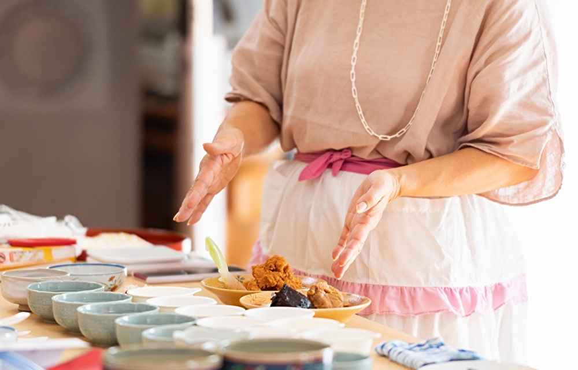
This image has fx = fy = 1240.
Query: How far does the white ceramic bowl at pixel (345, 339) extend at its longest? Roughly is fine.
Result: About 0.1 m.
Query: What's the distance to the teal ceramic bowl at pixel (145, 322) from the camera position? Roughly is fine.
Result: About 1.8 m.
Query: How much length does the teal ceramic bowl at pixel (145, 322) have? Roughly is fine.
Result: About 0.1 m.
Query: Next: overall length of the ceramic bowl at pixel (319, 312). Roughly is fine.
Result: About 0.2 m.
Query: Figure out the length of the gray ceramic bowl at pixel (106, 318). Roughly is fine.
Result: About 0.1 m.
